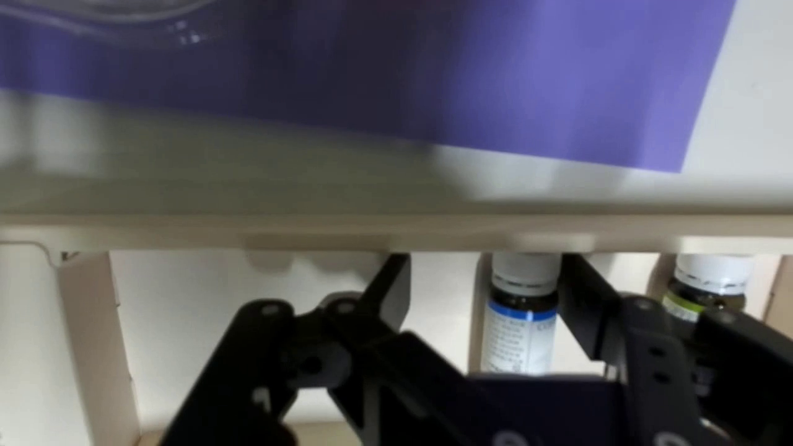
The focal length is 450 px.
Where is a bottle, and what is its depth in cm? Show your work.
Pixel: (521, 304)
Edges: (484, 310), (555, 315)
Apparent size = sqrt((555 - 484)^2 + (315 - 310)^2) = 71 px
Physical size: about 2.3 cm
Distance = focal length * physical size / apparent size = 450 * 2.3 / 71 = 14.6 cm
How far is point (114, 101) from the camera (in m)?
0.130
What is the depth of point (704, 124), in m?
0.153
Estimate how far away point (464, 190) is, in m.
0.151
